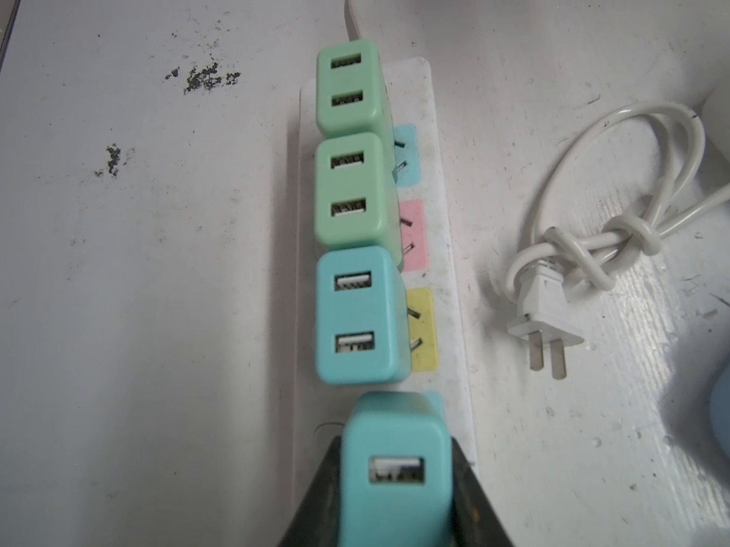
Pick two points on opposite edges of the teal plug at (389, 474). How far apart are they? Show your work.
Physical size ≈ 2.5 cm
Edges: (340, 473), (452, 476)
Apparent size = √((452 − 340)² + (476 − 473)²) = 112 px
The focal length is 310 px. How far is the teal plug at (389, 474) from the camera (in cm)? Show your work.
Distance = focal length × physical size / apparent size = 310 × 2.5 / 112 = 6.9 cm
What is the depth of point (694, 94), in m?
0.176
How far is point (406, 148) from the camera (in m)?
0.162
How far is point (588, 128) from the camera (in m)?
0.182
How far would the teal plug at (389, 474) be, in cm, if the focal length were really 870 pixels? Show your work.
Distance = focal length × physical size / apparent size = 870 × 2.5 / 112 = 19.4 cm
